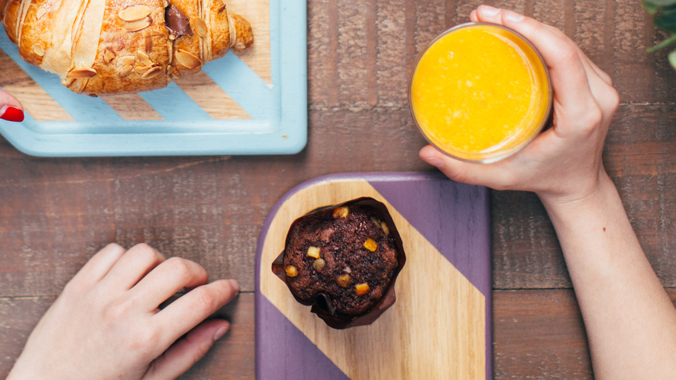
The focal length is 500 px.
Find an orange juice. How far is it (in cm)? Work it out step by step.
Position in the image: (480, 92)
Edge pixels: (409, 90), (551, 95)
Span in pixels = sqrt((551 - 409)**2 + (95 - 90)**2) = 142 px
True span ~ 8.1 cm
Depth = focal length * true span / span in pixels = 500 * 8.1 / 142 = 28.5 cm
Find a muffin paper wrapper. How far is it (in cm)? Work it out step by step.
Position in the image: (388, 293)
Edge pixels: (331, 326), (382, 203)
Span in pixels = sqrt((382 - 331)**2 + (326 - 203)**2) = 133 px
True span ~ 8.1 cm
Depth = focal length * true span / span in pixels = 500 * 8.1 / 133 = 30.5 cm
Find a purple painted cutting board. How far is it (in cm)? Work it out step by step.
Position in the image: (422, 286)
Edge pixels: (257, 343), (489, 243)
Span in pixels = sqrt((489 - 257)**2 + (343 - 243)**2) = 253 px
True span ~ 16.8 cm
Depth = focal length * true span / span in pixels = 500 * 16.8 / 253 = 33.2 cm
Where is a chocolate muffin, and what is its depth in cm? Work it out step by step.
Position in the image: (342, 259)
Edge pixels: (309, 303), (382, 205)
Span in pixels = sqrt((382 - 309)**2 + (303 - 205)**2) = 122 px
True span ~ 7.4 cm
Depth = focal length * true span / span in pixels = 500 * 7.4 / 122 = 30.3 cm
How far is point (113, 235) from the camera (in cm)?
34.8
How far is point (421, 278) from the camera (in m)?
0.331
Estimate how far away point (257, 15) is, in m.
0.324
